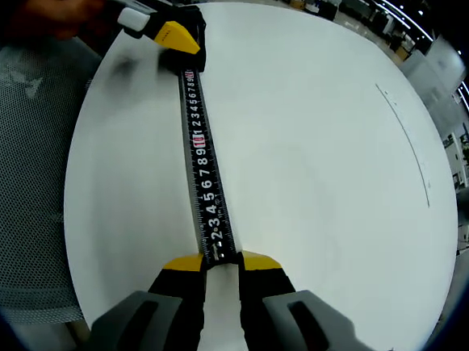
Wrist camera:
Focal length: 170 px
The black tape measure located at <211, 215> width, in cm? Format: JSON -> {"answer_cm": 2.4}
